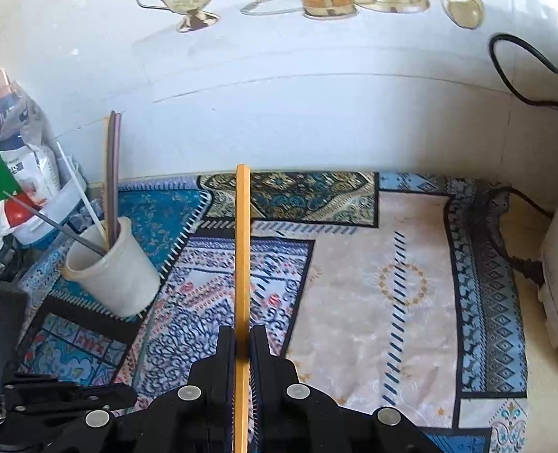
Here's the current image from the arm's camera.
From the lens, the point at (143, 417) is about 61 millimeters away.
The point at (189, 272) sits 345 millimeters from the camera.
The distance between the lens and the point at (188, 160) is 421 millimeters.
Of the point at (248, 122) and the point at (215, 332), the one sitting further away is the point at (248, 122).
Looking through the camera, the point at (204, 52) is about 294 millimeters away.
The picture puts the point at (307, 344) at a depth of 256 millimeters.
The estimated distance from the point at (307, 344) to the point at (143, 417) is 213 millimeters.
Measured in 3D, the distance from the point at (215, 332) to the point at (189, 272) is 95 millimeters.
